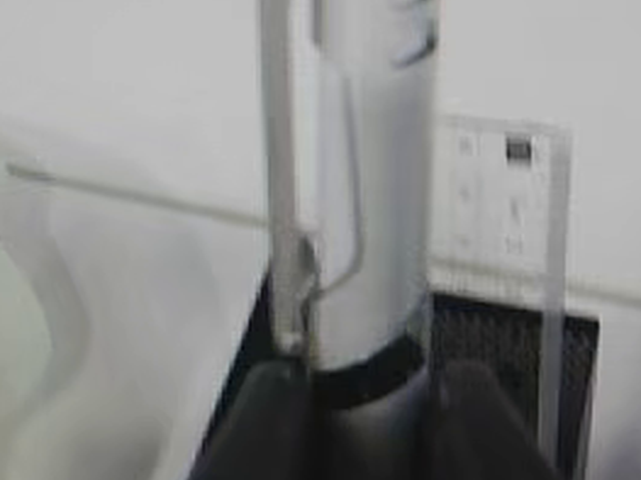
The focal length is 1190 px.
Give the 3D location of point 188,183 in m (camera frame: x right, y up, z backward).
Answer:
(-0.045, 0.020, -0.415)

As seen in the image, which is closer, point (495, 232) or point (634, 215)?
point (495, 232)

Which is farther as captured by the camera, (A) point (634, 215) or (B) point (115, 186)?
(B) point (115, 186)

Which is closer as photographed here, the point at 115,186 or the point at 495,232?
the point at 495,232

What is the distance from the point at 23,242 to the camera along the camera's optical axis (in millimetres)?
412

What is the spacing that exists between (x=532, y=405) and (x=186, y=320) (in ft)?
0.521

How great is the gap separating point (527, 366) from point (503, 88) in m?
0.186

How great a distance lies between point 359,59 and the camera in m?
0.095

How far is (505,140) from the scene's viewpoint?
0.770ft

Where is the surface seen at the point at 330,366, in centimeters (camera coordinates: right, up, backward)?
(0.1, -1.1, -10.8)

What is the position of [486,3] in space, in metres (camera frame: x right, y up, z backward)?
(0.062, 0.089, -0.442)

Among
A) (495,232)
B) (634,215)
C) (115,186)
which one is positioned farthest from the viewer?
(115,186)

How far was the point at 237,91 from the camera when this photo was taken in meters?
0.435

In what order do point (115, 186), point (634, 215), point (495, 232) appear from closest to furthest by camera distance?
point (495, 232) < point (634, 215) < point (115, 186)

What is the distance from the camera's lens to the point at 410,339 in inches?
4.26

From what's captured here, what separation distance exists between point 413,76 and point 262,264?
297 millimetres

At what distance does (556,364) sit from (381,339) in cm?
14.6

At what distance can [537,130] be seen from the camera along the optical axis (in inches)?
15.96

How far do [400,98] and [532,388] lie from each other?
166 millimetres

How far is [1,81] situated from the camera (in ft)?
1.493

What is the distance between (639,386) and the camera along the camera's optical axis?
1.142 feet

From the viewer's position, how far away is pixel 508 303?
0.807ft
